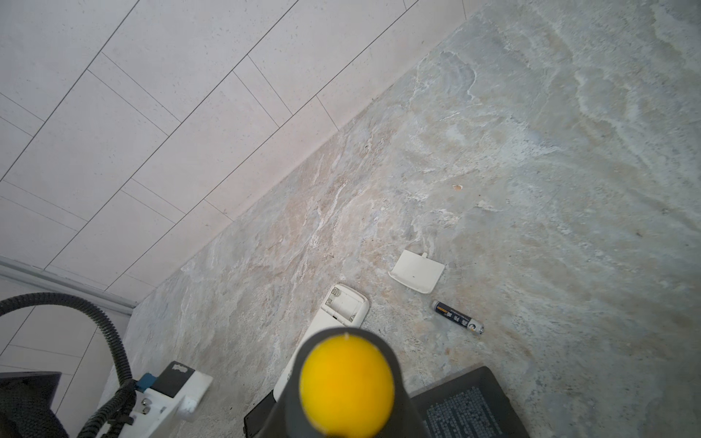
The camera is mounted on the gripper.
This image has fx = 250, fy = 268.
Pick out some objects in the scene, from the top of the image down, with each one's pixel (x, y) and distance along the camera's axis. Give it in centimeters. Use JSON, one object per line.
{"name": "white plastic battery cover", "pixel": [421, 274], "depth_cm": 25.4}
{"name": "black AA battery", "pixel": [458, 318], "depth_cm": 20.7}

